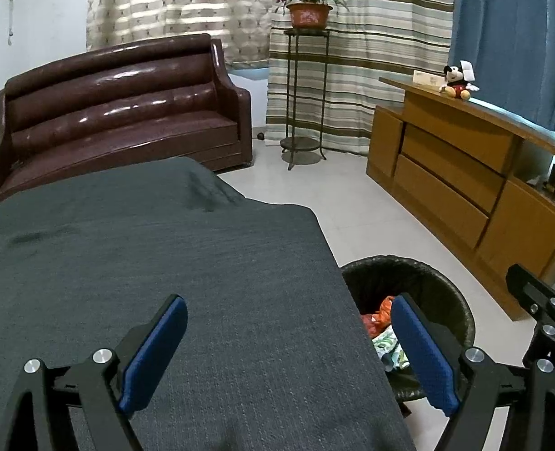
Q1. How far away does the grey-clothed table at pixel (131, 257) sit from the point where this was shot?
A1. 28.3 cm

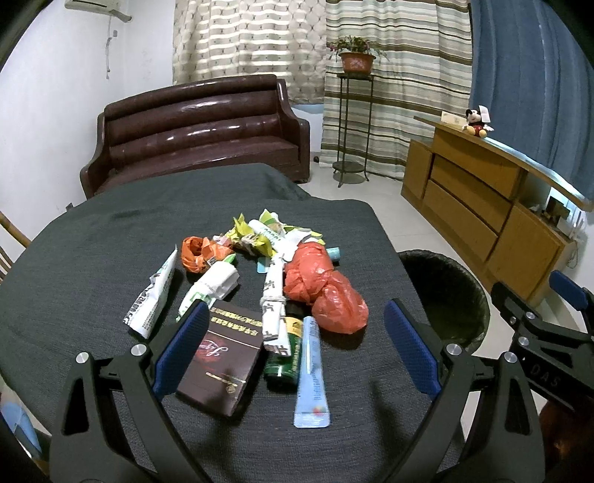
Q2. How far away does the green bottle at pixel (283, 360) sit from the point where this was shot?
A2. 13.8 cm

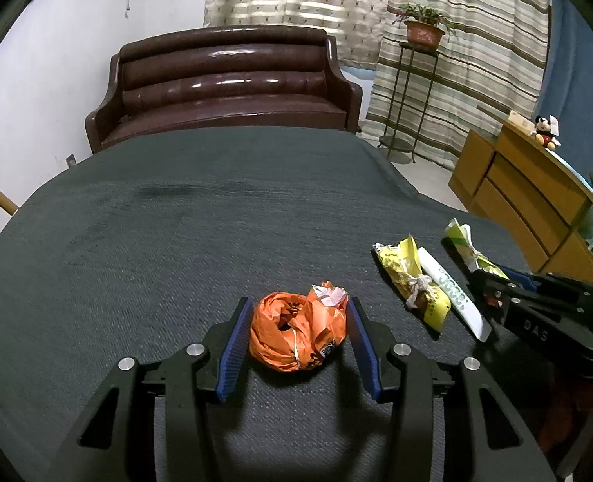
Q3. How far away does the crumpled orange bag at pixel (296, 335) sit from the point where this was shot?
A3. 10.3 cm

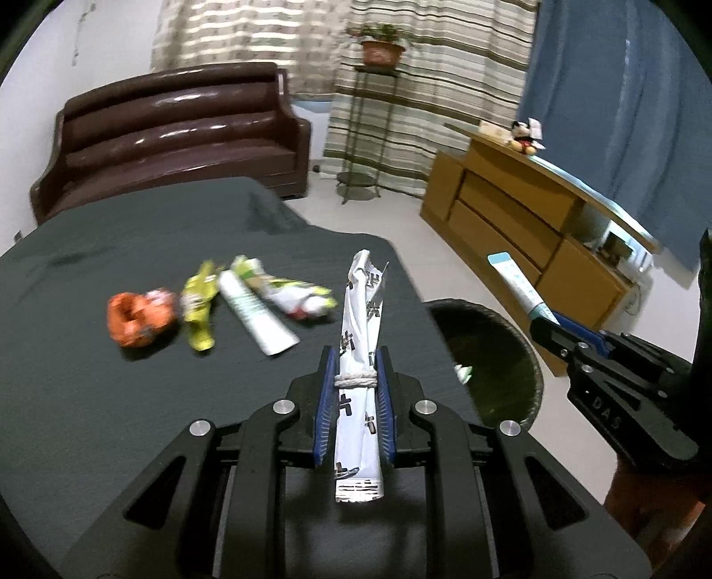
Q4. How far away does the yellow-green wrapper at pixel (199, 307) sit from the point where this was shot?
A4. 17.5 cm

